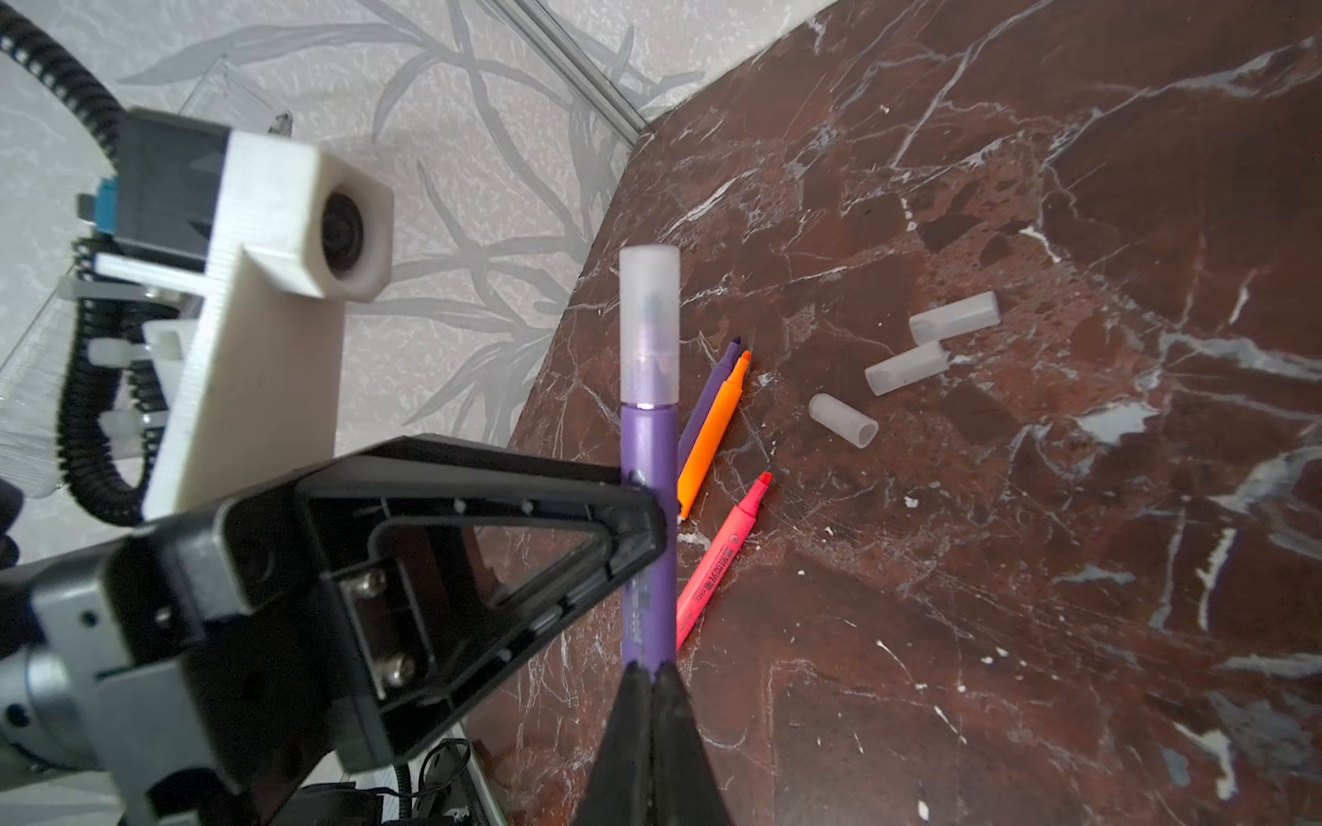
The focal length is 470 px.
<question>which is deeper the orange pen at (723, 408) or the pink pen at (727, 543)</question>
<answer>the orange pen</answer>
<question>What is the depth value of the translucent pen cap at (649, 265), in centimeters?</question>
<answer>11.2 centimeters</answer>
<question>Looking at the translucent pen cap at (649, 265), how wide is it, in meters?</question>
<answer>0.014 meters</answer>
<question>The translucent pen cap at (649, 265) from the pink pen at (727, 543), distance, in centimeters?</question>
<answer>20.3 centimeters</answer>
